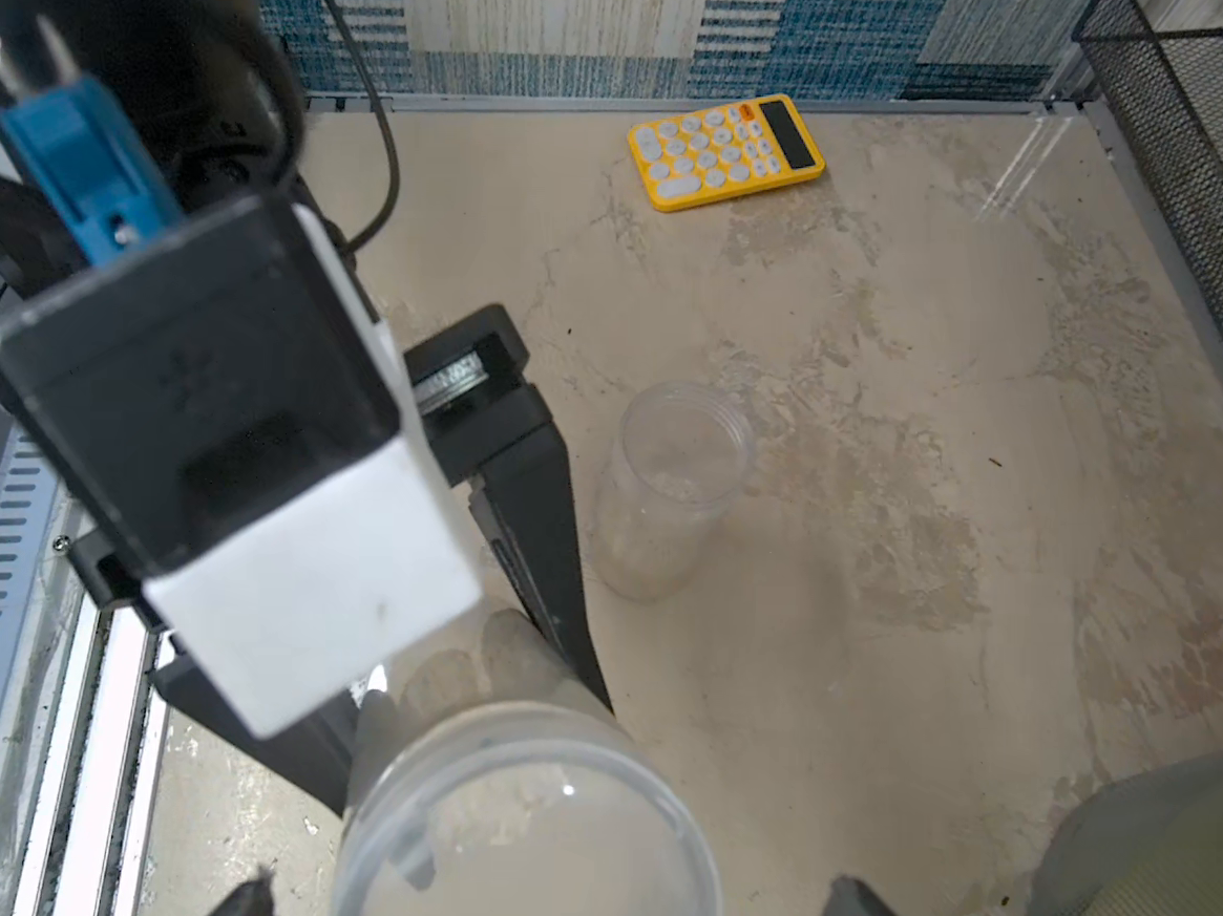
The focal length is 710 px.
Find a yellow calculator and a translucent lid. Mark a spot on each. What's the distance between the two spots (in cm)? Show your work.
Yellow calculator: pixel (724, 151), depth ≈ 56.2 cm
Translucent lid: pixel (529, 890), depth ≈ 9.1 cm
Difference in the image plane ≈ 35.4 cm
Depth difference = 56.2 − 9.1 = 47.1 cm
Total distance = √(difference in the image plane² + depth difference²) = √(35.4² + 47.1²) = 58.9 cm
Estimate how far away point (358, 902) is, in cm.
8.5
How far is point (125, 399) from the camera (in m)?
0.061
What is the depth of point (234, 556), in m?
0.069
